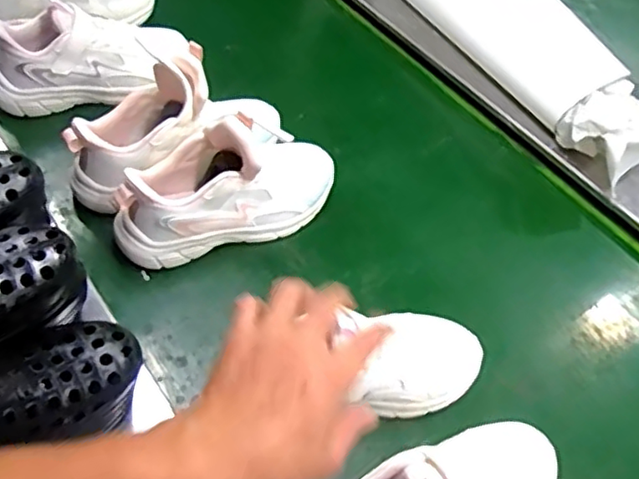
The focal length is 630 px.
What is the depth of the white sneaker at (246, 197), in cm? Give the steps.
Opposite edges: (113, 222), (334, 162)
Physical size across the line of sight ≈ 23.6 cm
Size in the image = √((334 − 113)² + (222 − 162)²) = 229 px
Depth = focal length × physical size / size in the image = 630 × 23.6 / 229 = 64.9 cm
